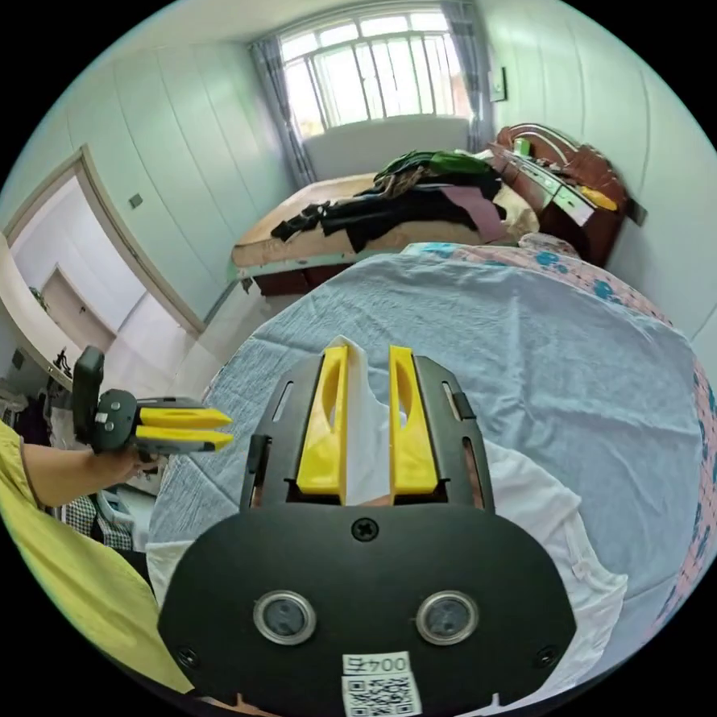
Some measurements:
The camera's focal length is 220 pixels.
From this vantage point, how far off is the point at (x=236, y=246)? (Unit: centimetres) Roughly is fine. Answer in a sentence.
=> Along the camera's viewing axis, the point at (x=236, y=246) is 143 centimetres out.
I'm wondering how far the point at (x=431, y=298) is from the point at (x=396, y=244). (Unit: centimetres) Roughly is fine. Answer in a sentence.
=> Measured point to point, the point at (x=396, y=244) and the point at (x=431, y=298) are 92 centimetres apart.
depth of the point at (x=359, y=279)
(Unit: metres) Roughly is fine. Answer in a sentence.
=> The depth of the point at (x=359, y=279) is 0.43 metres.
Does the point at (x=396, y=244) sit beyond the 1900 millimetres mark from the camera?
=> No.
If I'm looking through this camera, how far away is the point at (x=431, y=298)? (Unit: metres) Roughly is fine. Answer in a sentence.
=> The camera sees the point at (x=431, y=298) at a depth of 0.36 metres.
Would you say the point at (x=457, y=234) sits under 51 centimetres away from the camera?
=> No.
